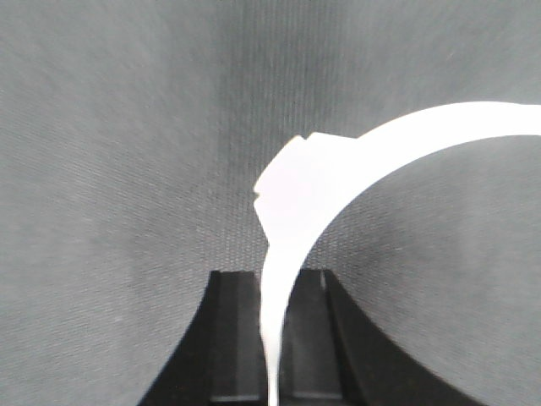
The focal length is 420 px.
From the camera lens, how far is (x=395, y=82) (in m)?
0.191

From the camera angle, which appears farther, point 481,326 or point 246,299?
point 481,326

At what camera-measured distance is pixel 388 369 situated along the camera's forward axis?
74 millimetres

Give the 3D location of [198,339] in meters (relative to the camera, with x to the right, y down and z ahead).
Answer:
(-0.015, 0.031, 0.088)

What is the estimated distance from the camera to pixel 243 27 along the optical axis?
0.628ft

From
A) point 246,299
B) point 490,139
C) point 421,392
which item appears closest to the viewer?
point 421,392

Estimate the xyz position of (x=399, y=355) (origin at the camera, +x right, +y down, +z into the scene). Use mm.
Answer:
(24, 31, 78)

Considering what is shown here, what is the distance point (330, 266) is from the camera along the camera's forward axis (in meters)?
0.195

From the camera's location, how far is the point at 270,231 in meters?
0.115

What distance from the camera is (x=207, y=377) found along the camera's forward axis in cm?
7.7

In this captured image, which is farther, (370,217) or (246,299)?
(370,217)

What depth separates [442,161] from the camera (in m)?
0.192

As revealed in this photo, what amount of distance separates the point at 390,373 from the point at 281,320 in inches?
1.19

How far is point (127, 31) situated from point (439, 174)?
0.157 metres

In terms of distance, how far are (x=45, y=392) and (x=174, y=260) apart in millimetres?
89

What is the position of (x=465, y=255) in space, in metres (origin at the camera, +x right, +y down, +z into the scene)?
(0.090, 0.030, 0.194)

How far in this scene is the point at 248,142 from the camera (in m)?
0.194

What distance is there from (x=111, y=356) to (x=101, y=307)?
0.024 meters

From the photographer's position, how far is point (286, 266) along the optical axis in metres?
0.105

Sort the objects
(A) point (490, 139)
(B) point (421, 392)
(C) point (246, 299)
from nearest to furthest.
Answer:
(B) point (421, 392)
(C) point (246, 299)
(A) point (490, 139)

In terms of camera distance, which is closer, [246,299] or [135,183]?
[246,299]

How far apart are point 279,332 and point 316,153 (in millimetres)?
49

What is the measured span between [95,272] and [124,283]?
0.047 ft
